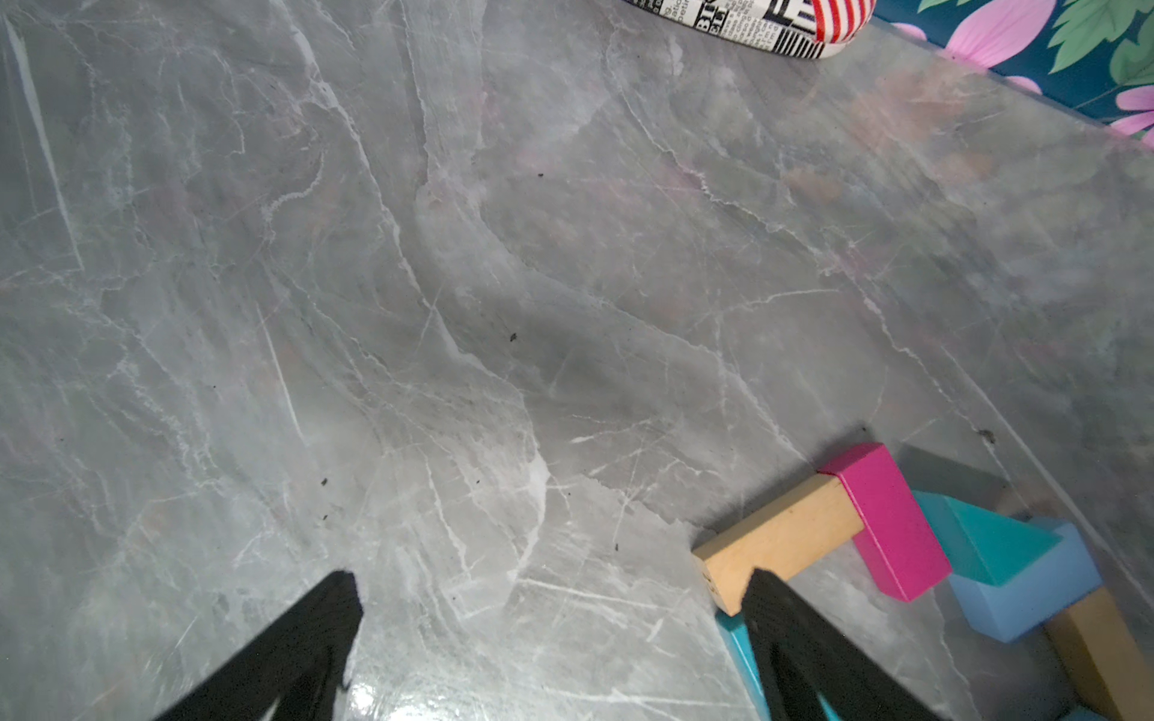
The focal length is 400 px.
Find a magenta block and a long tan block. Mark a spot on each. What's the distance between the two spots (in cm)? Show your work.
Magenta block: pixel (899, 547), depth ≈ 18.4 cm
Long tan block: pixel (795, 529), depth ≈ 18.3 cm
Difference in the image plane ≈ 4.9 cm
Depth difference = 18.4 − 18.3 = 0.1 cm
Distance = √(difference in the image plane² + depth difference²) = √(4.9² + 0.1²) = 4.9 cm
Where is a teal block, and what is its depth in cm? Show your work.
Location: (992, 544)
Opposite edges: (966, 577), (988, 510)
Apparent size = √((988 − 966)² + (577 − 510)²) = 71 px
Physical size ≈ 3.0 cm
Distance = focal length × physical size ÷ apparent size = 400 × 3.0 ÷ 71 = 16.9 cm
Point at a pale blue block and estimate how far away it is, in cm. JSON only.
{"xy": [1007, 609], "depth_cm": 18.3}
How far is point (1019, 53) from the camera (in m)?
0.256
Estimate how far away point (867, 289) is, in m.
0.221
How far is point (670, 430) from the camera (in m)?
0.198
